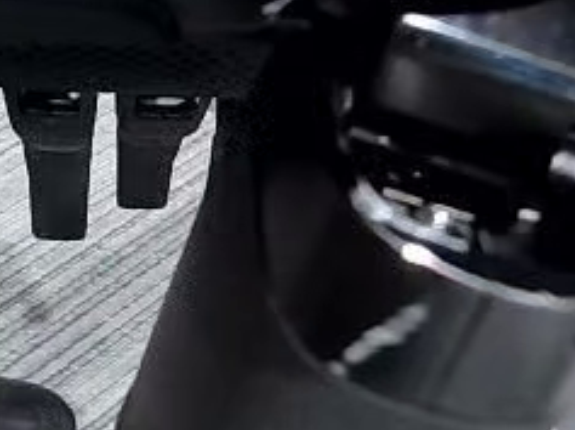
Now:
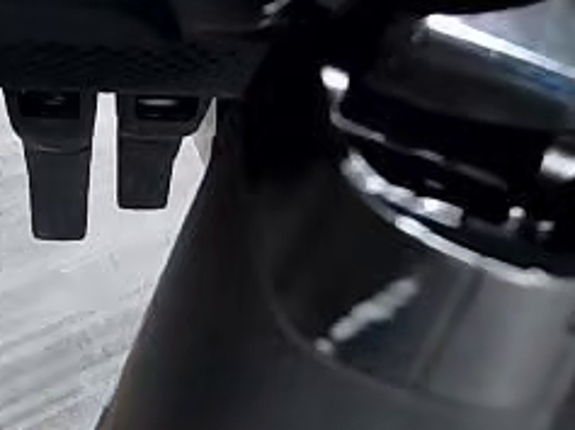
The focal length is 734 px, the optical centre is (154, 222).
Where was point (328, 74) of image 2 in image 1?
moved
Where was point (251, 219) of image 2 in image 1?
on the gripper
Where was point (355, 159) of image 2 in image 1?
moved
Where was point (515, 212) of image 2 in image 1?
on the gripper
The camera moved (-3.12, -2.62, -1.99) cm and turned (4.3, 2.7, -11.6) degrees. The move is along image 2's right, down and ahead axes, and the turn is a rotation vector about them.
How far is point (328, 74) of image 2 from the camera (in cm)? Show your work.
In image 1: it moved, so can't triangulate
Depth by eye ≈ 7.4 cm
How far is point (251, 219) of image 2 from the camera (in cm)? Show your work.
In image 1: it moves with the camera, so can't triangulate
Depth by eye ≈ 8.2 cm
